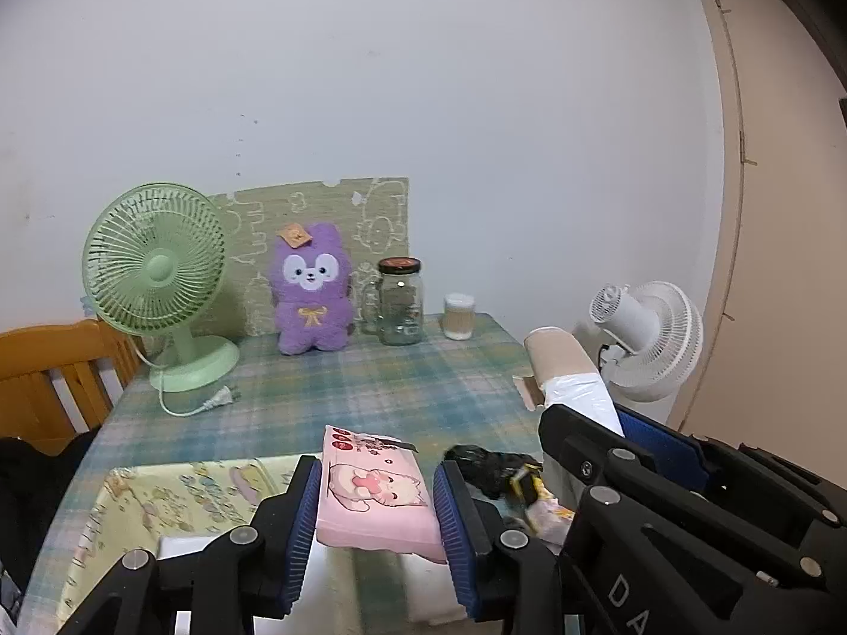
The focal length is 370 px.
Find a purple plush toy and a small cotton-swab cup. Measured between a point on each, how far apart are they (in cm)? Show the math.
Purple plush toy: pixel (311, 295), depth ≈ 58.3 cm
Small cotton-swab cup: pixel (459, 316), depth ≈ 62.7 cm
Offset across the image ≈ 25.1 cm
Depth offset = 62.7 - 58.3 = 4.4 cm
Total distance = √(offset across the image² + depth offset²) = √(25.1² + 4.4²) = 25.5 cm
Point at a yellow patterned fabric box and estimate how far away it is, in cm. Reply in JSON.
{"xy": [168, 516], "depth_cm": 27.3}
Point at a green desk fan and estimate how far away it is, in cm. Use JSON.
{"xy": [162, 277], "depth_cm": 41.0}
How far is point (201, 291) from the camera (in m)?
0.47
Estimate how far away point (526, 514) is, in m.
0.28
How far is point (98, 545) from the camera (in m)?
0.20
